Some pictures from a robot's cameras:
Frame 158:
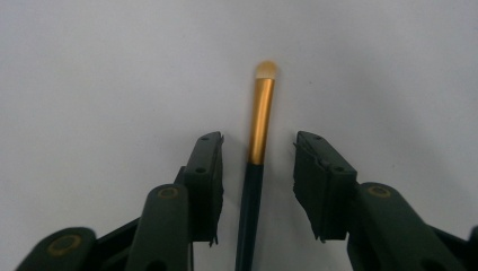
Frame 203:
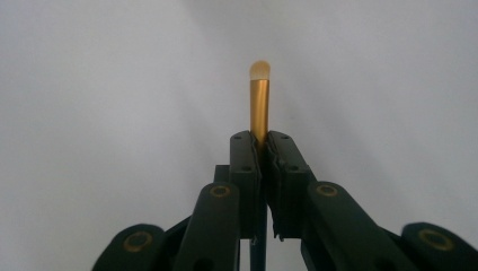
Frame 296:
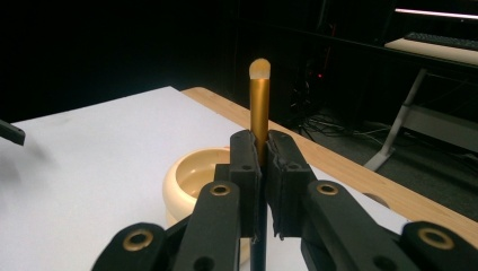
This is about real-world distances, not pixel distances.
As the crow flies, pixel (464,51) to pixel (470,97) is eighteen inches.
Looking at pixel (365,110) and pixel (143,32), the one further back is pixel (365,110).
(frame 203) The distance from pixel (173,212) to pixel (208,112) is three inches.
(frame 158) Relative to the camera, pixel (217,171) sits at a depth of three inches.
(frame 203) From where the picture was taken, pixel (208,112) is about seven inches away.
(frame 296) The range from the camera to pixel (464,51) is forty inches.
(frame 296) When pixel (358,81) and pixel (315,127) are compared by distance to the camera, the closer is pixel (358,81).
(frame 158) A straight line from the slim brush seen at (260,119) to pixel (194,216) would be two inches long.
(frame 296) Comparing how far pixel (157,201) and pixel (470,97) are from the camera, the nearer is pixel (157,201).
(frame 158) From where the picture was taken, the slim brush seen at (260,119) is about four inches away.
